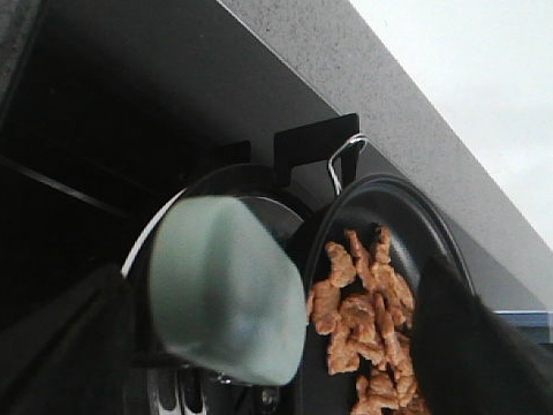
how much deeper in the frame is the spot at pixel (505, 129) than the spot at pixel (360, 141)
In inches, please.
11.5 inches
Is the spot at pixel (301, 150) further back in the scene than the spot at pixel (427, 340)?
Yes
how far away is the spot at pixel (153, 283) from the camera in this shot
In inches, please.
3.9 inches
